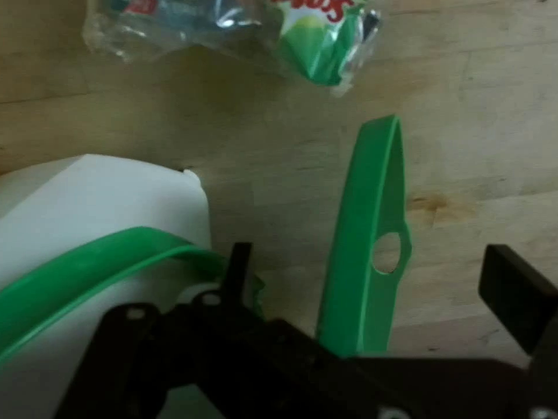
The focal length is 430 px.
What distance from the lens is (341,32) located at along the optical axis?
184 millimetres

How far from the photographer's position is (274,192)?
27.6 centimetres

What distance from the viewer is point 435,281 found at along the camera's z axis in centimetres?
36.5

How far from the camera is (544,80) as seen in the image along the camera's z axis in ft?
0.78

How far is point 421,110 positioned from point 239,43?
0.374 ft

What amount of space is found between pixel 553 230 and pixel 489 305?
230 mm

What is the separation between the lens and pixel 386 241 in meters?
0.32

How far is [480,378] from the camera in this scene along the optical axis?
0.09 m

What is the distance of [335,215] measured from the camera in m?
0.30

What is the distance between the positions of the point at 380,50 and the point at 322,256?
161 mm

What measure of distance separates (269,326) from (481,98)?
0.21 m

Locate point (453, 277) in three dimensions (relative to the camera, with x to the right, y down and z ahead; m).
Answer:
(0.150, 0.058, 0.364)

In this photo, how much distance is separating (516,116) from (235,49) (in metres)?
0.17

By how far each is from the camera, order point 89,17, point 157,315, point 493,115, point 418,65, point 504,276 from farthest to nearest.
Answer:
point 493,115 > point 418,65 > point 89,17 > point 504,276 > point 157,315

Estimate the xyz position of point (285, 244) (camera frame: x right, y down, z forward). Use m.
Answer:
(0.005, 0.026, 0.312)

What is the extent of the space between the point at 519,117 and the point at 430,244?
0.379ft

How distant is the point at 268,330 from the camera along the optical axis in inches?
3.73

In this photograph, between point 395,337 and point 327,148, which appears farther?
point 395,337

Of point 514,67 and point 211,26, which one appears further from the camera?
point 514,67

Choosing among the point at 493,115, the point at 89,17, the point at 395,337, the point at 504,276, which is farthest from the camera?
the point at 395,337

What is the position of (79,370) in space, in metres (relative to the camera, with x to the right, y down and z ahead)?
(-0.041, 0.033, 0.089)

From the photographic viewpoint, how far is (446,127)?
254 mm
